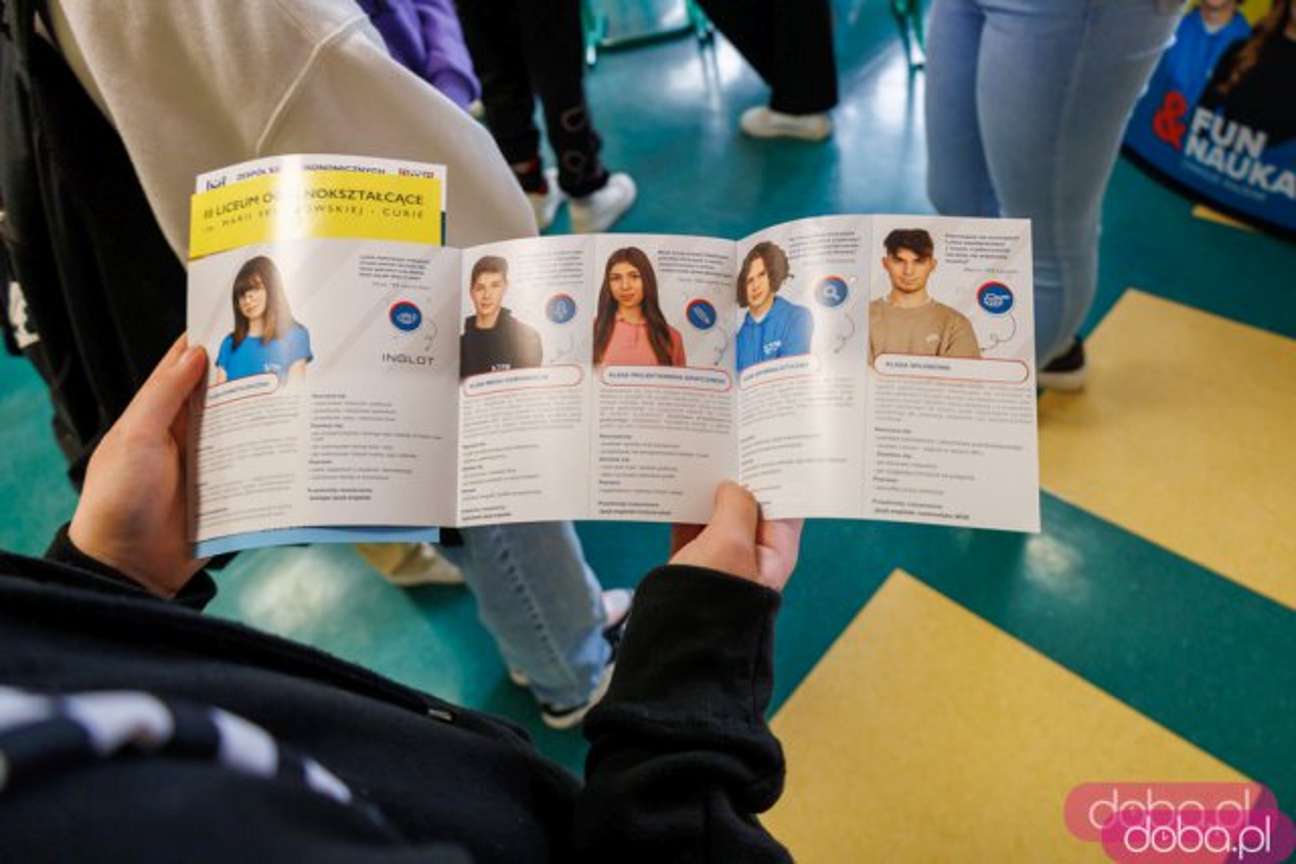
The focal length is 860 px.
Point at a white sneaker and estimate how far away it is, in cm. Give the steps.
Pixel: (784, 124)
Endpoints: (738, 122), (831, 128)
Span in the image = √((831 − 738)² + (128 − 122)²) = 93 px
Physical span ≈ 21.5 cm
Distance from the camera = focal length × physical span / span in the image = 860 × 21.5 / 93 = 198.8 cm
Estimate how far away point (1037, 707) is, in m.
1.062
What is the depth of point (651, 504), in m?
0.620
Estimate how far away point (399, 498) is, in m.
0.609
